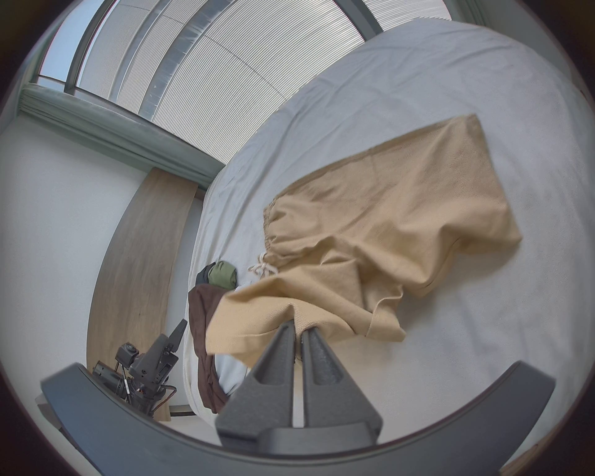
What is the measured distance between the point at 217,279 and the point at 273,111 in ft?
3.416

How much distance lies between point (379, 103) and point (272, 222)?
1.240 feet

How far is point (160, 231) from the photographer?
781 mm

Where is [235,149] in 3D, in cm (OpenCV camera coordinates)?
(-44.4, -64.2, 103.0)

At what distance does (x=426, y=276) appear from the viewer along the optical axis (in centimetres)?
12.2

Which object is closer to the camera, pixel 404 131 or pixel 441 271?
pixel 441 271

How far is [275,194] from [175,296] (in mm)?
770

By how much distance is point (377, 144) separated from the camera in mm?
254

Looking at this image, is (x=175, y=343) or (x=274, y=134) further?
(x=274, y=134)

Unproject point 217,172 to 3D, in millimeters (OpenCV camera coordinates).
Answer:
(-594, -495, 1071)

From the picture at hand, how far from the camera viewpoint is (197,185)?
1092mm

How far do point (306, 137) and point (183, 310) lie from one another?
957mm

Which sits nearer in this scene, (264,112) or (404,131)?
(404,131)

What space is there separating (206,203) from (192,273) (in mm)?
520

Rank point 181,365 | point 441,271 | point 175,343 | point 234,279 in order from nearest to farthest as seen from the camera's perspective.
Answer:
point 441,271, point 175,343, point 234,279, point 181,365

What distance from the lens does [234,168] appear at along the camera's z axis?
0.836 meters

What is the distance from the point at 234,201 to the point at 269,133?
371 mm

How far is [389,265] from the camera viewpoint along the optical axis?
15.2cm

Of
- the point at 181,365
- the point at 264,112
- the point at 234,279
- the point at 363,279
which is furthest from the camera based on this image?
the point at 264,112

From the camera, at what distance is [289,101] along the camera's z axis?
0.701 meters

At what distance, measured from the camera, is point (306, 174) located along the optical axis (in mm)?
352

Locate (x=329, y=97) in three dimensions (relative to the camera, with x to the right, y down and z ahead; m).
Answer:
(0.110, -0.481, 0.434)

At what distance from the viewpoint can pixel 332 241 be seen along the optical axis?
0.661ft
